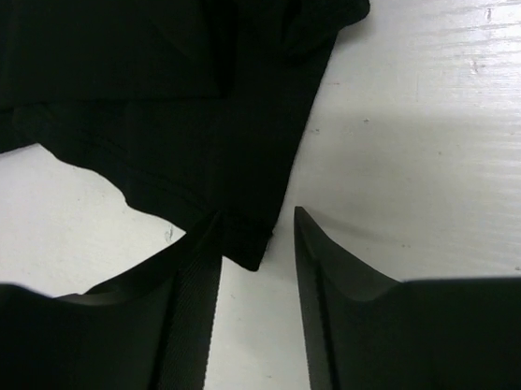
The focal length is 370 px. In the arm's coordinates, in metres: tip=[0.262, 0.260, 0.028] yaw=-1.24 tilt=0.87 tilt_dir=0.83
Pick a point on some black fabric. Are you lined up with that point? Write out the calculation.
Black fabric: pixel (157, 81)
Where the gripper would land if it went straight down: (266, 212)
Error right in the image ≈ -0.047 m
Error up in the image ≈ 0.056 m
Image right, in the arm's axes = (cos(yaw), sin(yaw)) = (cos(-1.24), sin(-1.24)) = (0.325, -0.946)
Image up, in the arm's axes = (-sin(yaw), cos(yaw)) = (0.946, 0.325)
Move = error right * image right + error up * image up = -0.047 * (0.325, -0.946) + 0.056 * (0.946, 0.325) = (0.038, 0.063) m
Target = tip + move = (0.262, 0.260) + (0.038, 0.063) = (0.300, 0.323) m
Distance to move = sqrt(0.038^2 + 0.063^2) = 0.074 m
Lined up (within 0.02 m)? 0.074 >= 0.02, so no
